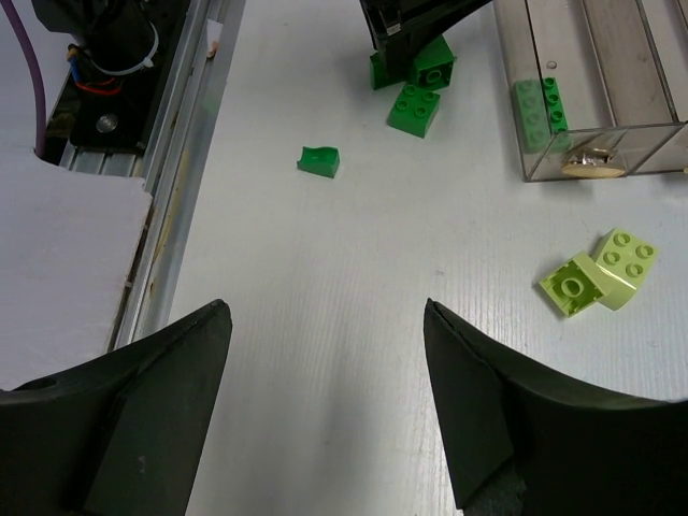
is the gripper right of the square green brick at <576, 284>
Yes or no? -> No
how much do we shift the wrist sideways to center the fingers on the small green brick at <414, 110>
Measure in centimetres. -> Right by 6.1 centimetres
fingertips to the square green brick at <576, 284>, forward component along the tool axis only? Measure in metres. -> 0.087 metres
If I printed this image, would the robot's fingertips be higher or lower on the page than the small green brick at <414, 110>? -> Lower
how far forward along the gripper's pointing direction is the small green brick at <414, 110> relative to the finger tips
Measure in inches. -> 9.0 inches
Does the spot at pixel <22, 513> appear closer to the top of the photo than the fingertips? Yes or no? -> No
